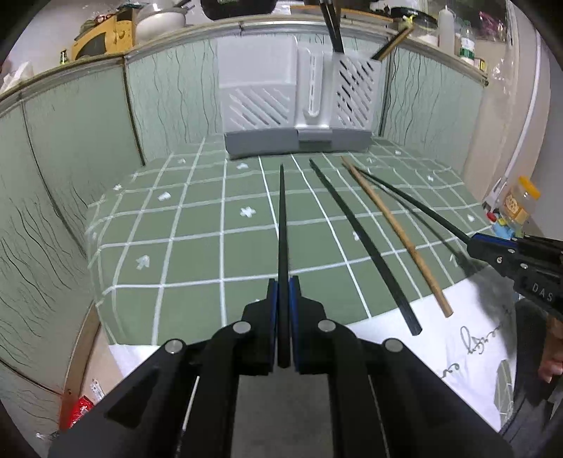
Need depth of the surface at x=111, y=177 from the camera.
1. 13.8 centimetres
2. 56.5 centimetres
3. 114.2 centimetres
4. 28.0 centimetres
2
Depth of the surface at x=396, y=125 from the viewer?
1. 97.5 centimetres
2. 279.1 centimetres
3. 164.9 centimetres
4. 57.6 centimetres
4
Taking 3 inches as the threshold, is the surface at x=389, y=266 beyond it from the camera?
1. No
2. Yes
2
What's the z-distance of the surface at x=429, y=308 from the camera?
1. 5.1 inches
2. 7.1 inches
1
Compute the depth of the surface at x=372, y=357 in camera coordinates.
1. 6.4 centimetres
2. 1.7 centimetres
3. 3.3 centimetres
1
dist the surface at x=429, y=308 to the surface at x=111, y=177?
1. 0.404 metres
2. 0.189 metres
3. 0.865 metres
3
